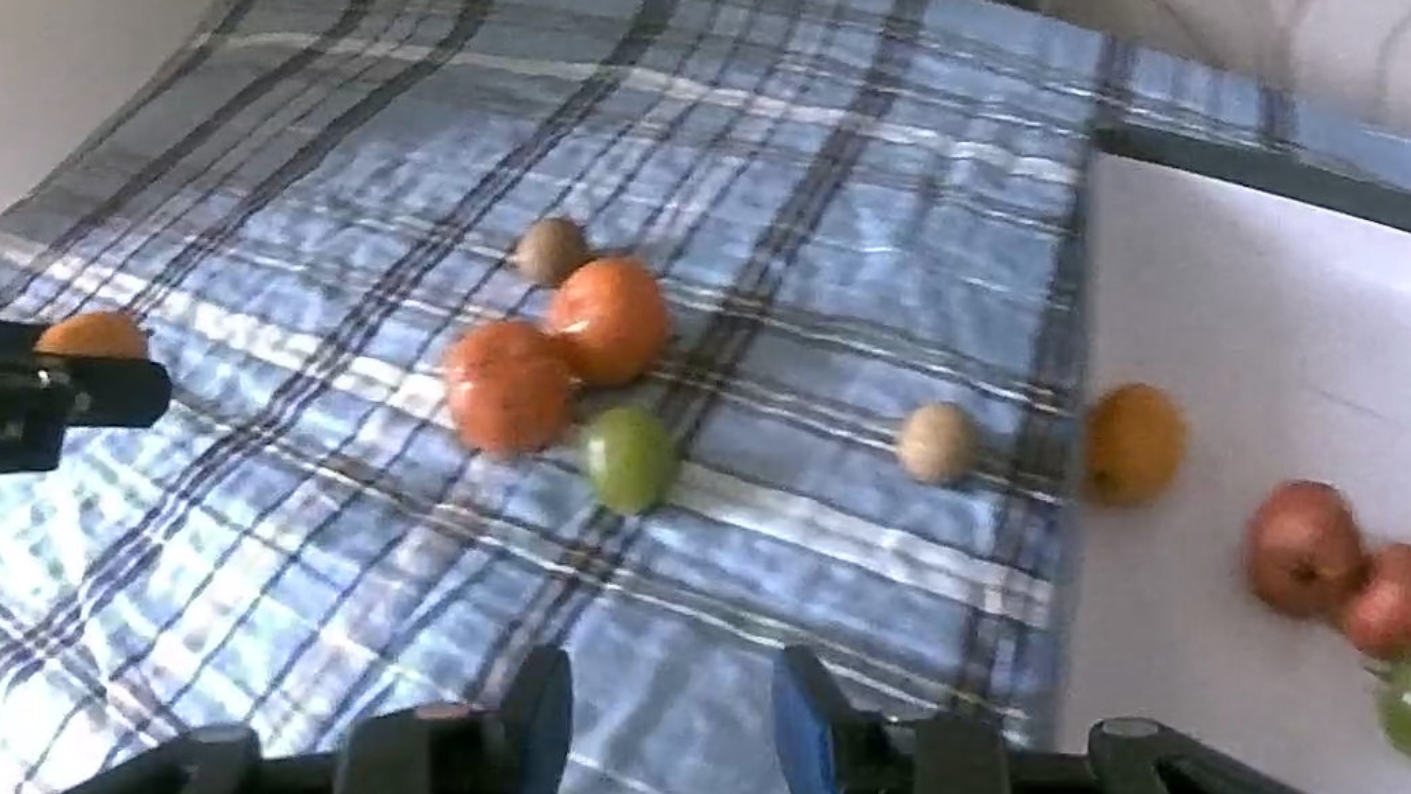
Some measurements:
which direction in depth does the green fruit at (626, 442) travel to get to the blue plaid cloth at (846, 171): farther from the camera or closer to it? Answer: Farther
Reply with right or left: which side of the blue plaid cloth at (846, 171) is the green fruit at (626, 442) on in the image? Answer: Left
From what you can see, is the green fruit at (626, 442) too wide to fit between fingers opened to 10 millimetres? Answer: Yep
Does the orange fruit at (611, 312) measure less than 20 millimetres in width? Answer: Nope
